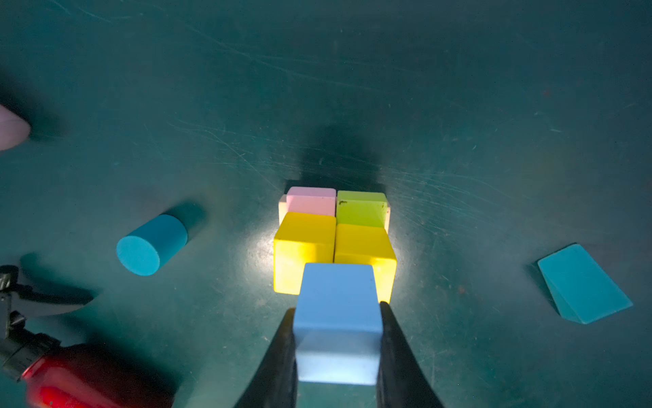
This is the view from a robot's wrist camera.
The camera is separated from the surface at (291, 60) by 14cm.
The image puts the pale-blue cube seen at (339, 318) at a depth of 7cm.
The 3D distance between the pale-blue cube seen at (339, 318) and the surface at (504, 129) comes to 15cm.
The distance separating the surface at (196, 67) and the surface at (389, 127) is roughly 13cm.
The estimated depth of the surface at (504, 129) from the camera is 14cm.
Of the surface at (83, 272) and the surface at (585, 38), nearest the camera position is the surface at (585, 38).
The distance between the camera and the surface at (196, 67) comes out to 14cm.
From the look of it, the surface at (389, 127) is 15cm from the camera.
